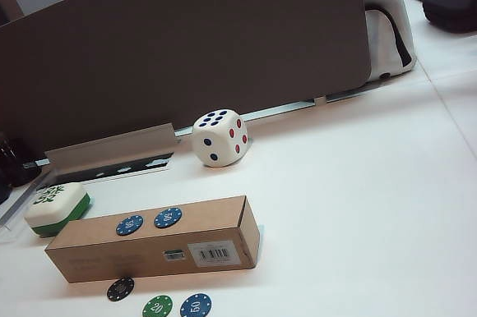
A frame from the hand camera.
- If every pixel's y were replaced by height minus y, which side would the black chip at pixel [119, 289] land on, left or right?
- left
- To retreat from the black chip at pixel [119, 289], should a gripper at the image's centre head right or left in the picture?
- right
